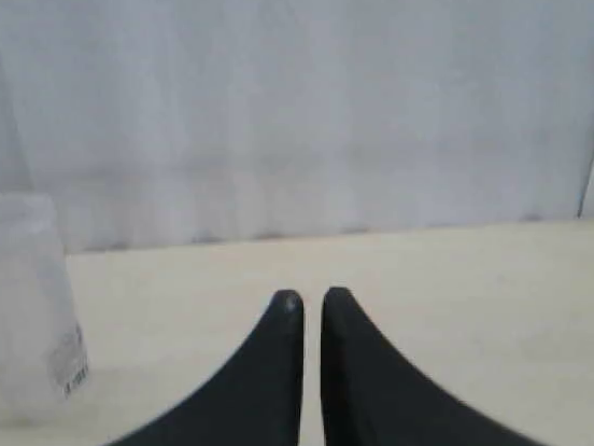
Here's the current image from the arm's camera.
Operator: Judging from the image, how far is the point at x=114, y=27 from the point at x=571, y=28 (centimetres)? Just the number.
Robot: 52.3
Operator: Judging from the image, how far is the point at x=211, y=163 from the point at x=577, y=74 (centimetres)? Just the number.
Robot: 45.4
Operator: Judging from the image, how far is the point at x=250, y=115 from the point at x=56, y=158 (centimetres)? Just the number.
Robot: 26.1
Operator: Tell me if the point at x=56, y=158 is beyond 200 centimetres from the camera. Answer yes or no.
Robot: No.
Operator: Can you tell how far the point at x=571, y=28 is from the camera (centimetres)? Just the number.
Robot: 60.1
Operator: Tell me if the point at x=211, y=163 is beyond 42 centimetres from the camera. Answer yes or no.
Robot: Yes.
Operator: how far away is the point at x=455, y=270 from the camera in this shot
Measure in centimetres. Just the number.
Robot: 60.8
